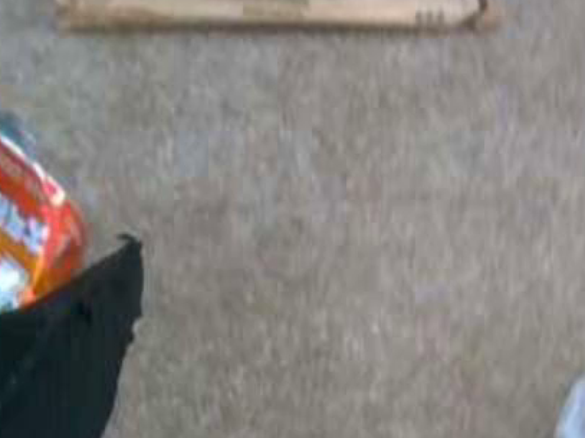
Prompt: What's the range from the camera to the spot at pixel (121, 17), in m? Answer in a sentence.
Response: The spot at pixel (121, 17) appears at a camera distance of 0.421 m.

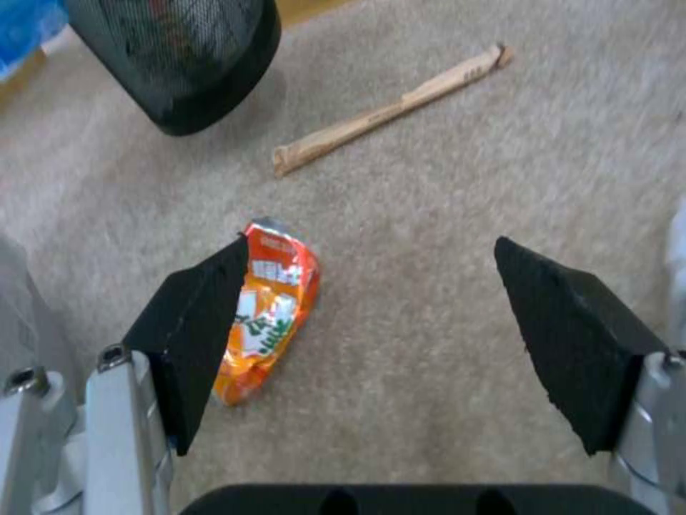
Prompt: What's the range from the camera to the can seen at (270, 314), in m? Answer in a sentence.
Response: The can seen at (270, 314) appears at a camera distance of 0.247 m.

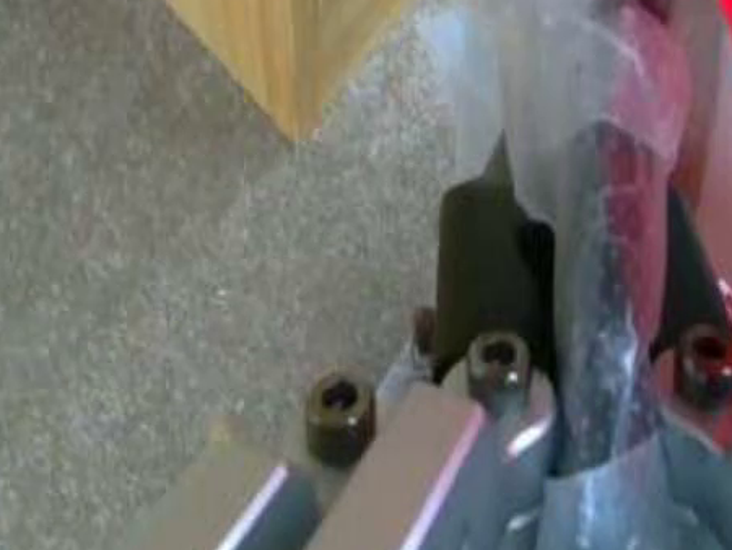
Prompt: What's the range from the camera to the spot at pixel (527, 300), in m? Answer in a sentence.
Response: The spot at pixel (527, 300) appears at a camera distance of 0.115 m.

